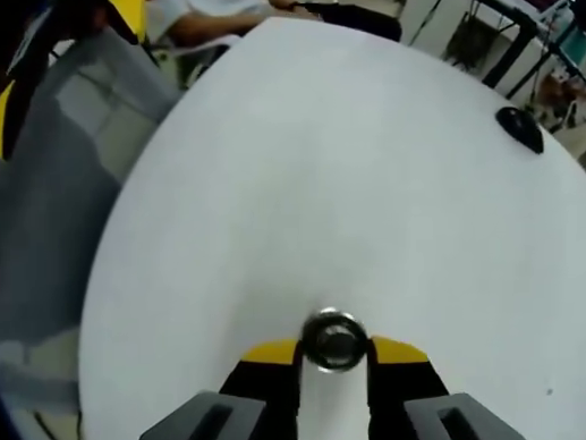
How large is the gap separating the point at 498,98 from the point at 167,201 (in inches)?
19.62

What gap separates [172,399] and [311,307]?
5.99 inches

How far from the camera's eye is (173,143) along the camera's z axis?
22.6 centimetres

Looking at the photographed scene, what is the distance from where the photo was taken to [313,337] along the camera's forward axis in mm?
116

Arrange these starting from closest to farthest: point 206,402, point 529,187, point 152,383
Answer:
1. point 206,402
2. point 152,383
3. point 529,187

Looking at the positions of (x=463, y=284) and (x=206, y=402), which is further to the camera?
(x=463, y=284)

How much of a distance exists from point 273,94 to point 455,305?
27.8 cm

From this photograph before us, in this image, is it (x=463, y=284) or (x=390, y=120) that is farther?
(x=390, y=120)

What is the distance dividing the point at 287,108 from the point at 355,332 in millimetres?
217

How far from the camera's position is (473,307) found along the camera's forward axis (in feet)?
0.52

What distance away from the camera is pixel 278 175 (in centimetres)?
20.6

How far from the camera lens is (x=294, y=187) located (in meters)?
0.20

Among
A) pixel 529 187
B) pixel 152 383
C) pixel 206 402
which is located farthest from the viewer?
pixel 529 187

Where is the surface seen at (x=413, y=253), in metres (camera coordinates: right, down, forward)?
(0.098, 0.027, 0.179)

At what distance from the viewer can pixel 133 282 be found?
7.08 inches

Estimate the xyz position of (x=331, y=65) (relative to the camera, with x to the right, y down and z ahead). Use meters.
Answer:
(0.042, -0.200, 0.260)

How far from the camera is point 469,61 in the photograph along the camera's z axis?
1115 mm

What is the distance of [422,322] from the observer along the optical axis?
15.9cm

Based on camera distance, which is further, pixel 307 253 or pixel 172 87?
pixel 172 87

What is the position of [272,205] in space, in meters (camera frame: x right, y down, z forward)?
(-0.017, -0.012, 0.197)

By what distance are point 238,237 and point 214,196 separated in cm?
4.4

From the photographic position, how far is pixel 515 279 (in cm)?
16.3

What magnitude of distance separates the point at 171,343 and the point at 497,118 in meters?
0.48
